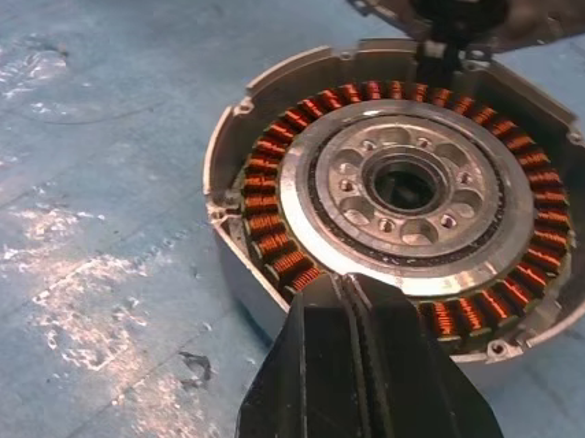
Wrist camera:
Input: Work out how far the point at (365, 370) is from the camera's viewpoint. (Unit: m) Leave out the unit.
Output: 0.07
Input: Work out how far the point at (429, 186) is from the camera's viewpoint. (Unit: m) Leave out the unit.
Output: 0.14
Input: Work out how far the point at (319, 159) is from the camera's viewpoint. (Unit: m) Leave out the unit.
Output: 0.14
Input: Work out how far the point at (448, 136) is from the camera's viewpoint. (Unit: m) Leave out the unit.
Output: 0.14
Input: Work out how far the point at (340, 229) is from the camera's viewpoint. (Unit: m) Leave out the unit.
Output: 0.13
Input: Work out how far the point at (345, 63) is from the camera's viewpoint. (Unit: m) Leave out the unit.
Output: 0.16
